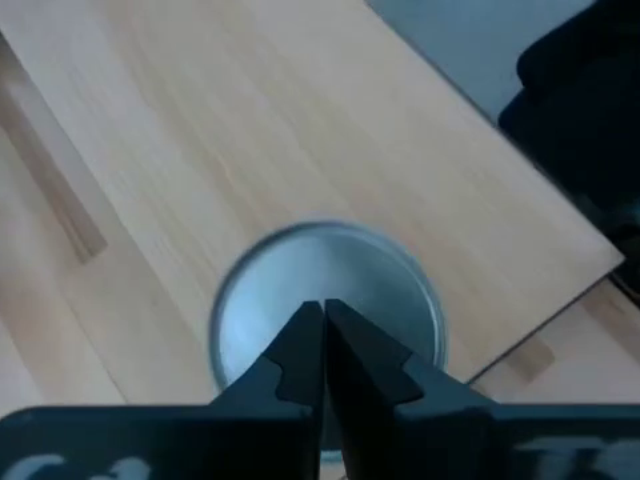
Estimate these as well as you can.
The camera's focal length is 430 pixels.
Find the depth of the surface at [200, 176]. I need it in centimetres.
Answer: About 23.9 centimetres.
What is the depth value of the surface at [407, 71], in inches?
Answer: Looks like 9.8 inches.
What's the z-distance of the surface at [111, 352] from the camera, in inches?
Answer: About 10.3 inches from the camera.
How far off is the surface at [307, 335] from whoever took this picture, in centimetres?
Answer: It's 8.4 centimetres away.
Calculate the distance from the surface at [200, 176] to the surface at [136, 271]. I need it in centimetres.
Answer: Close to 8.5 centimetres.
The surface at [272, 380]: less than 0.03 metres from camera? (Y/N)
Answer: N
